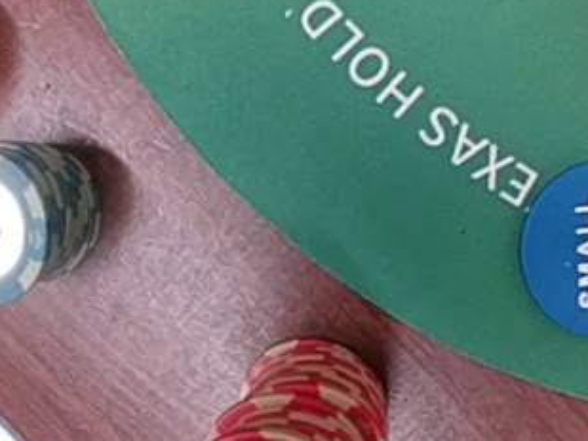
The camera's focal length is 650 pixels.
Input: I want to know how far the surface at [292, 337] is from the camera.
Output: Around 17.8 cm
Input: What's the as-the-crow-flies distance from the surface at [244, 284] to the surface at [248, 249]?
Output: Around 1.0 cm
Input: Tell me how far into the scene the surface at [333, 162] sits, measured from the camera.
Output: Around 16.9 cm
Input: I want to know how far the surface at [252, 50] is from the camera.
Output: Around 16.9 cm
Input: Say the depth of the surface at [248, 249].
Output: Around 17.7 cm
